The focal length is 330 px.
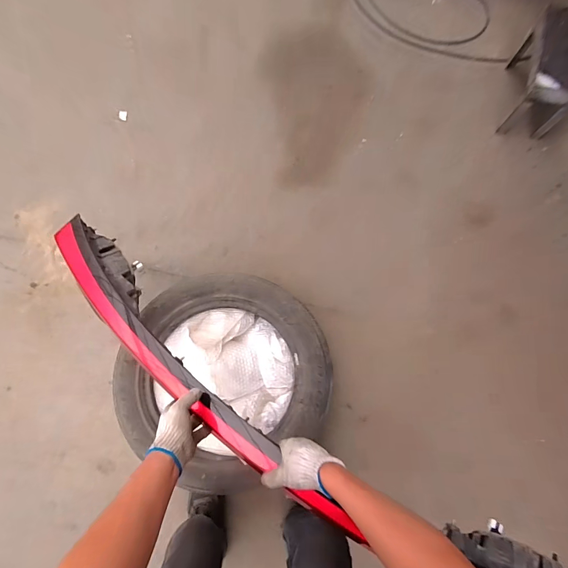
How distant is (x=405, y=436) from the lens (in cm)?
139.4

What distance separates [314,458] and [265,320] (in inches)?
19.60

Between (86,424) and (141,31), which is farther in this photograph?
(141,31)

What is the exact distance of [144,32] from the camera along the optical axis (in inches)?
57.12

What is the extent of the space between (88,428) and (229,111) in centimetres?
129.1

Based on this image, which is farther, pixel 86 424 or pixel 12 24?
pixel 12 24

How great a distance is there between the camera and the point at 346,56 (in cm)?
145.3

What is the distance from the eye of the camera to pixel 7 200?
52.33 inches

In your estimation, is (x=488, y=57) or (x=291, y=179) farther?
(x=488, y=57)

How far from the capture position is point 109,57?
1.41 meters

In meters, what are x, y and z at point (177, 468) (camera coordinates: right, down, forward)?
(-0.158, 0.274, 0.463)

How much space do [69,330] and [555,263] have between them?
5.840ft

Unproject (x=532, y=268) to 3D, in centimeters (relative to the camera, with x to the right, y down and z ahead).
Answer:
(95.6, -5.2, 127.3)

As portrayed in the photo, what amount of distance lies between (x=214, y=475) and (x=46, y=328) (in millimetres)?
778

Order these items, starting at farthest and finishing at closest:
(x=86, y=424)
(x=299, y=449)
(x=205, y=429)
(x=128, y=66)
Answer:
(x=128, y=66) > (x=86, y=424) > (x=205, y=429) > (x=299, y=449)

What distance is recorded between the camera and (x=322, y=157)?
51.24 inches

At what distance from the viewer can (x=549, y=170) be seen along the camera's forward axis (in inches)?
52.26

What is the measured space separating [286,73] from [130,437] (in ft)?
4.73

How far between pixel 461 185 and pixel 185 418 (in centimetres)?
134.5

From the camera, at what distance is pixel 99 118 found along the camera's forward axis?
135.5cm

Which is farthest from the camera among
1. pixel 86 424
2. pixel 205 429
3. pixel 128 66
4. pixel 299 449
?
pixel 128 66

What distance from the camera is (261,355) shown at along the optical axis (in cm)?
90.8

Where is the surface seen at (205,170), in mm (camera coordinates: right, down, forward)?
(-297, -421, 1313)
